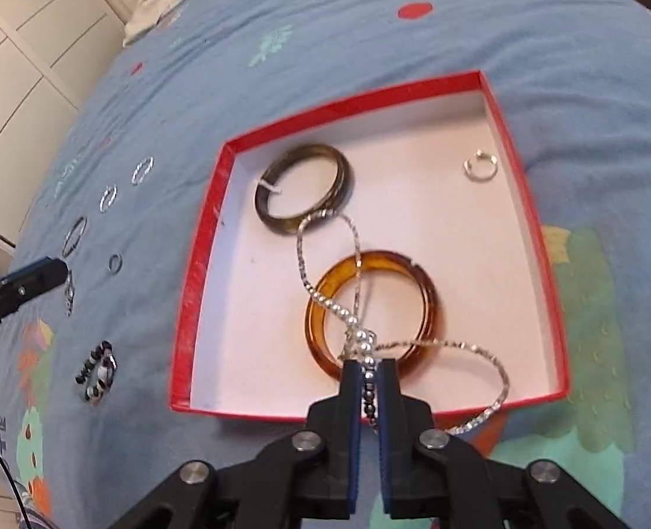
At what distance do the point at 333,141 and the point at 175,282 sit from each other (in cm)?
16.6

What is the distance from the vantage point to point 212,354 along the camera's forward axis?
0.738 feet

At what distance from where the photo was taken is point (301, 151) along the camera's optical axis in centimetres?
27.1

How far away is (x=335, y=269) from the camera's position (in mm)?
209

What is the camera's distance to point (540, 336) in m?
0.149

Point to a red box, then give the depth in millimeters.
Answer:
[203,255], 238 millimeters

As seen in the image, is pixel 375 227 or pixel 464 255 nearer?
pixel 464 255

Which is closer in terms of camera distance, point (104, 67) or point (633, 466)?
point (633, 466)

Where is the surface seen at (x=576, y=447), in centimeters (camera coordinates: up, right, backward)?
(-8.5, 11.3, -12.0)

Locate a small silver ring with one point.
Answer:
(468, 168)

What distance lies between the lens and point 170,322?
0.853 ft

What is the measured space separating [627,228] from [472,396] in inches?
4.94

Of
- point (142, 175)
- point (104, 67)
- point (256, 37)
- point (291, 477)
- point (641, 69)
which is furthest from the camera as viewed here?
point (104, 67)

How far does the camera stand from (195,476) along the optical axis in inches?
2.37

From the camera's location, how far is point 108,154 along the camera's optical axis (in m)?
0.513

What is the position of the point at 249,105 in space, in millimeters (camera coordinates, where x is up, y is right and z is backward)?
(172, -86, -360)

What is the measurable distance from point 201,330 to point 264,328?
0.042 m

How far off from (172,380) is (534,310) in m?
0.203

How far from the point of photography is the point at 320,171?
0.862ft

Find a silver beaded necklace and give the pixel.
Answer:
(331,302)

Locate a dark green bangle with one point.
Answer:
(279,222)

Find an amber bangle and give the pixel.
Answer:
(314,326)
